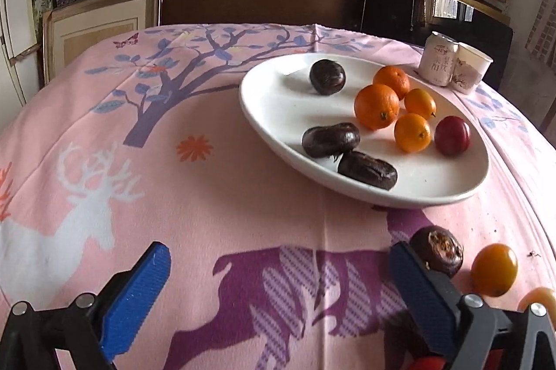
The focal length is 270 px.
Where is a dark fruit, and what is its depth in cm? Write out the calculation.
Pixel: (322, 140)
Edge pixels: (302, 145), (359, 136)
Apparent size = √((359 − 302)² + (145 − 136)²) = 58 px
True size ≈ 4.1 cm
Distance from the camera = focal length × true size / apparent size = 270 × 4.1 / 58 = 19.1 cm
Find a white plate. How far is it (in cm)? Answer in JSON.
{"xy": [281, 104], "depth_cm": 26.2}
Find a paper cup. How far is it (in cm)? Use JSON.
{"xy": [472, 63], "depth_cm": 35.0}
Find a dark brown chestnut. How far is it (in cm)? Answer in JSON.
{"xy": [327, 75], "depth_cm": 28.5}
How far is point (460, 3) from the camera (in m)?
0.867
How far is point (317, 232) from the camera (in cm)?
17.0
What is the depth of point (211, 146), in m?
0.220
